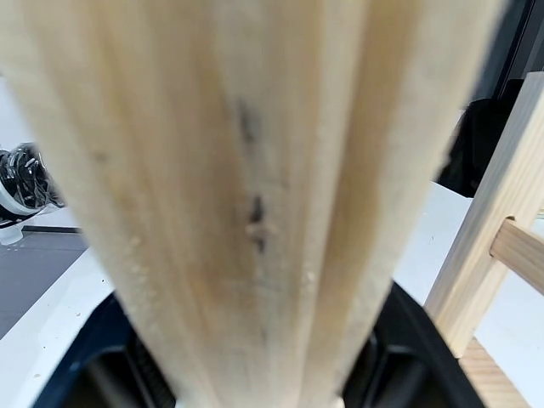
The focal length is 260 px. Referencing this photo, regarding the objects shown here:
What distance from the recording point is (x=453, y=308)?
0.208m

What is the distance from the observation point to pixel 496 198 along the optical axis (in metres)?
0.182

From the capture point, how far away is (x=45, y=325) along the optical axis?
0.237 metres

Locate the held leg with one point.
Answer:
(254, 195)

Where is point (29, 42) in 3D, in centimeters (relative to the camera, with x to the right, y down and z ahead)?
(-3.8, -2.8, 4.0)

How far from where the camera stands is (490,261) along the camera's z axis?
196mm

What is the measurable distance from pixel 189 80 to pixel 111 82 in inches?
0.50

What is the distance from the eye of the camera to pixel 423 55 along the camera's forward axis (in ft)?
0.137

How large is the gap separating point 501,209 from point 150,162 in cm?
23.3

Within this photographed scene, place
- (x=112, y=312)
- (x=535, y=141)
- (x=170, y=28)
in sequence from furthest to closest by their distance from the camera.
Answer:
(x=535, y=141) → (x=112, y=312) → (x=170, y=28)

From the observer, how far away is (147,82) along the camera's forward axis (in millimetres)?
44

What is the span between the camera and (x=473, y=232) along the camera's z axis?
192 mm

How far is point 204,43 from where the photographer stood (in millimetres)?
42

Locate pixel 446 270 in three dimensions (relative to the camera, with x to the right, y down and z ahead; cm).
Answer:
(14.7, 4.2, 20.9)

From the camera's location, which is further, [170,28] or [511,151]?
[511,151]

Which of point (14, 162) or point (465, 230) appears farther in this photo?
point (14, 162)

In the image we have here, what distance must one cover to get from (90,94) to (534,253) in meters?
0.240

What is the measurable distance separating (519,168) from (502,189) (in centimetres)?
1.7
